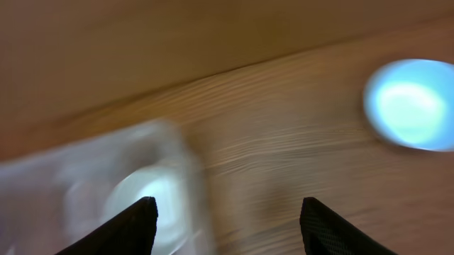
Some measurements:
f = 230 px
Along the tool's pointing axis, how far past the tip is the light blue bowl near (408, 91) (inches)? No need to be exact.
10 inches
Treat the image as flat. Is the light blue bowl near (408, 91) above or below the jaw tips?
above
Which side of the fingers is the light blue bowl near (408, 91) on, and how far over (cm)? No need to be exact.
right by 27 centimetres
